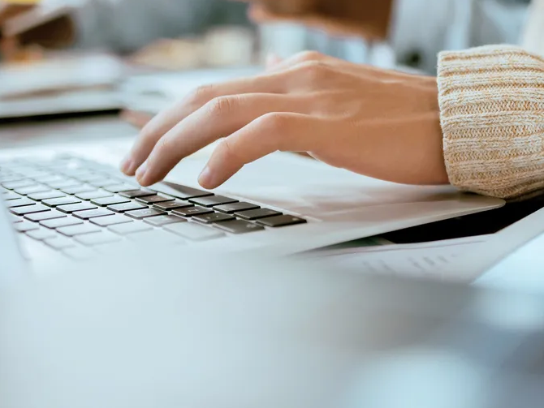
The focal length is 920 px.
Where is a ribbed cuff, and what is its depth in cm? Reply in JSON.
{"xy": [511, 121], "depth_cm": 50.8}
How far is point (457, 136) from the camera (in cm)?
51.2
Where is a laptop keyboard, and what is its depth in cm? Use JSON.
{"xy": [118, 208], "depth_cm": 47.6}
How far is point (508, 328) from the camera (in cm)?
30.5
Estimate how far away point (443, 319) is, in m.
0.300
